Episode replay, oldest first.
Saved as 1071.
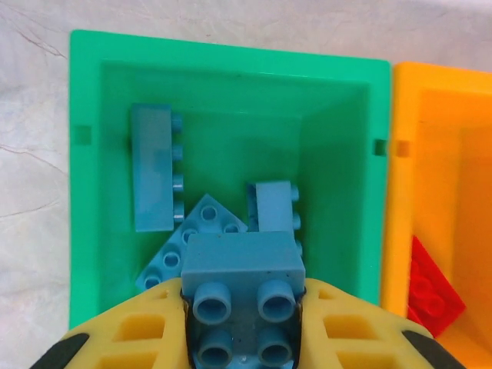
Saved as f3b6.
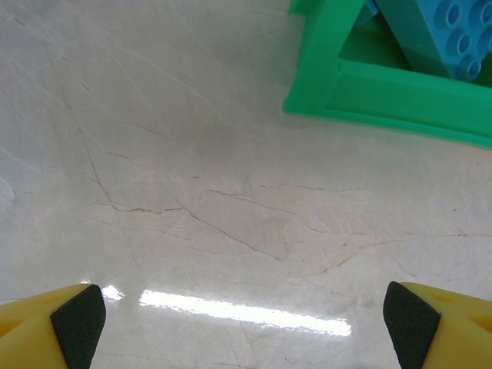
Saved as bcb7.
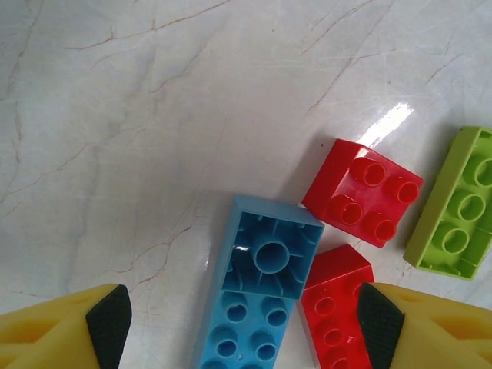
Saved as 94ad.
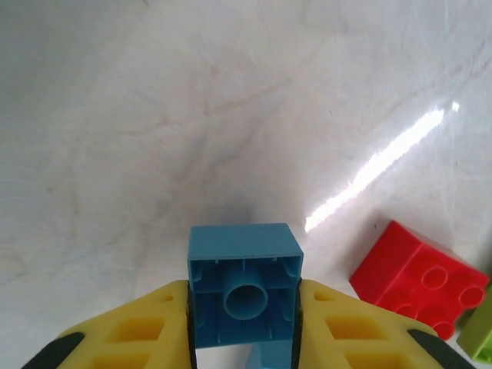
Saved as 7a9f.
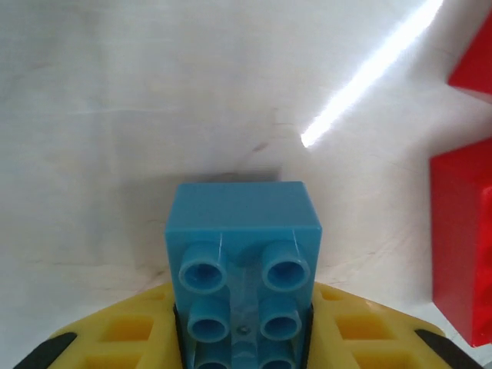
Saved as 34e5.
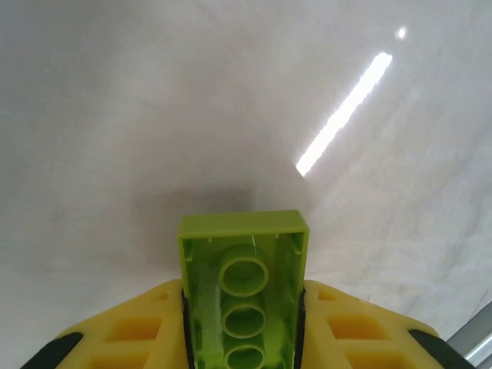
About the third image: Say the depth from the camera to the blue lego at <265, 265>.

0.111 meters

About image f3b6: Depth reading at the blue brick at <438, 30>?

0.127 meters

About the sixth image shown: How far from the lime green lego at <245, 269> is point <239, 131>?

0.039 meters

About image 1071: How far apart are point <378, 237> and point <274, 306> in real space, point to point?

0.070 meters

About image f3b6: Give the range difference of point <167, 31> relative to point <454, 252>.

-0.035 meters

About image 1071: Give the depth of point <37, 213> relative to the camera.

0.173 meters

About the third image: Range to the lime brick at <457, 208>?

0.128 meters

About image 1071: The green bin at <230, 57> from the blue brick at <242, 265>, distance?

0.075 meters

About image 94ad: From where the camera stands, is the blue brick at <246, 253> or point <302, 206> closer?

the blue brick at <246, 253>

